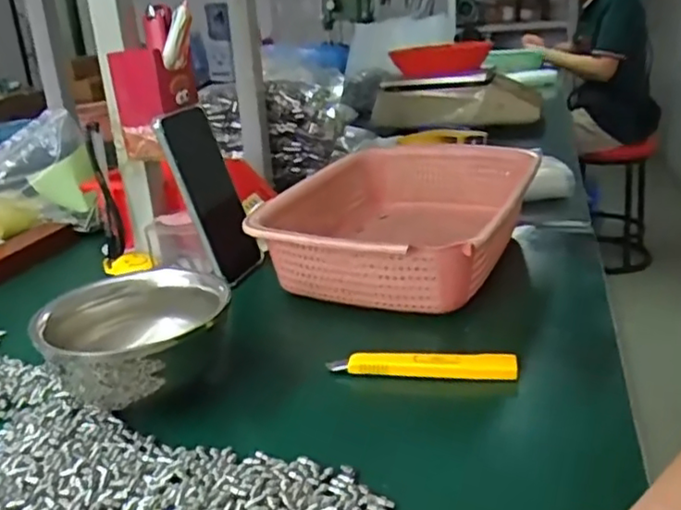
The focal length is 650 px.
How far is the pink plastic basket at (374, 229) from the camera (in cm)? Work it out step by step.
Opposite edges: (243, 221), (517, 221)
Real span across the view ~ 26.6 cm
Span in the image = 517 - 243 = 274 px
Depth = focal length * real span / span in the image = 650 * 26.6 / 274 = 63.1 cm
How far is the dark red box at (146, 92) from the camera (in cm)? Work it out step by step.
Opposite edges: (113, 89), (194, 74)
Real span across the view ~ 7.7 cm
Span in the image = sqrt((194 - 113)**2 + (89 - 74)**2) = 82 px
Depth = focal length * real span / span in the image = 650 * 7.7 / 82 = 61.0 cm
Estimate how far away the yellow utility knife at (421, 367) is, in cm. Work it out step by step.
Opposite edges: (326, 365), (518, 367)
Real span across the view ~ 13.2 cm
Span in the image = sqrt((518 - 326)**2 + (367 - 365)**2) = 192 px
Depth = focal length * real span / span in the image = 650 * 13.2 / 192 = 44.7 cm
